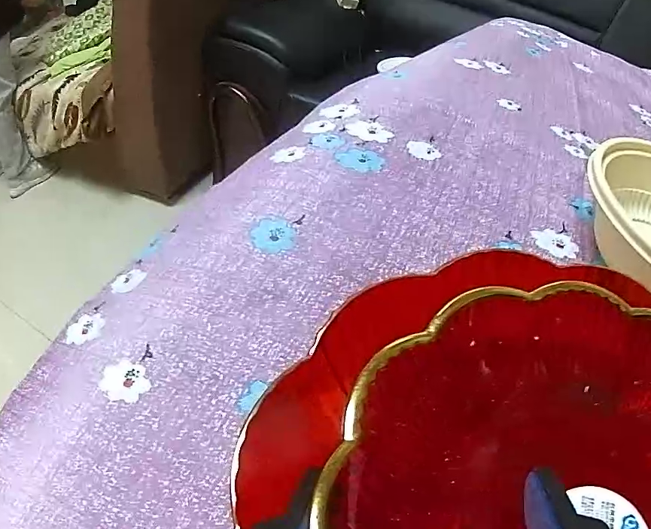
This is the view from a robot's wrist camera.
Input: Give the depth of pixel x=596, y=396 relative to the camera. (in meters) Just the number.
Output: 0.131
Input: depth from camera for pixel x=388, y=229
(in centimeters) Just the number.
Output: 22.5
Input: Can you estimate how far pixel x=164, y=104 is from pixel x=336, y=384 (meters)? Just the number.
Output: 1.279
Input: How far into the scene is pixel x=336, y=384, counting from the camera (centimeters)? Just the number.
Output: 12.5
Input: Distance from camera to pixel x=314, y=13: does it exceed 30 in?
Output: yes
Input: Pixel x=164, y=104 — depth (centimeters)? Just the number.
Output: 120.6
